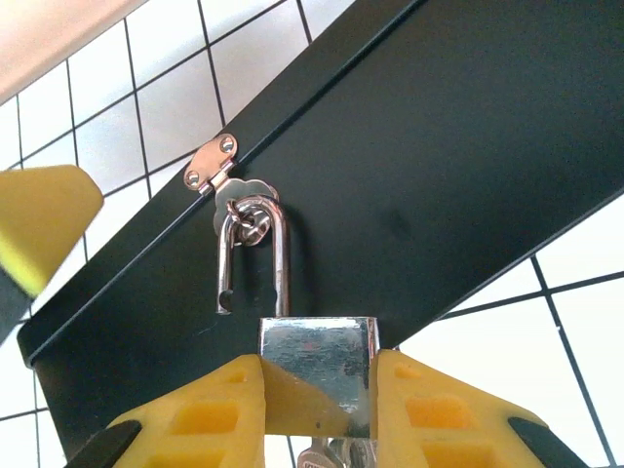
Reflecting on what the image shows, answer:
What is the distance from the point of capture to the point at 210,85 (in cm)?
36.8

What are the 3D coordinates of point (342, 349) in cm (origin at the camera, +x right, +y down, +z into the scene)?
(0.7, 2.3, 8.1)

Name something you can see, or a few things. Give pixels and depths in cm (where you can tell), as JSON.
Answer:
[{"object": "hasp", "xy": [210, 162], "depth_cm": 12.2}, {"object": "black box", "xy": [439, 146], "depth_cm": 9.9}, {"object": "key", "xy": [336, 456]}, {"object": "silver padlock", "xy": [317, 362], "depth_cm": 8.1}]

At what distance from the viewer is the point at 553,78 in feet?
0.295

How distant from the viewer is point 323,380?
8.0 cm

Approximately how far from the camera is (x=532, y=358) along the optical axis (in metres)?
0.233

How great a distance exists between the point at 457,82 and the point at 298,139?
4.5 cm

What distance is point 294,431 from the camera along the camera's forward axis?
3.11 inches

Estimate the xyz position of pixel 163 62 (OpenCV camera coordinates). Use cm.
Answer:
(-15.5, -18.3, 39.9)

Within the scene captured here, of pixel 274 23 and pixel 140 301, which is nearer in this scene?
pixel 140 301

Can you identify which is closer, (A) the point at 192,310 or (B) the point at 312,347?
(B) the point at 312,347

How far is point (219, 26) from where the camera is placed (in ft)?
1.225

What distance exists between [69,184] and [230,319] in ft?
0.202

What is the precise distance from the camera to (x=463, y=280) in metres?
0.095

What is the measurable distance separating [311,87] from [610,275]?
0.218 m

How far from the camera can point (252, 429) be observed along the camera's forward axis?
0.207 feet

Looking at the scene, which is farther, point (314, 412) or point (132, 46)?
point (132, 46)

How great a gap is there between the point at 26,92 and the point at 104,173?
20.6 centimetres
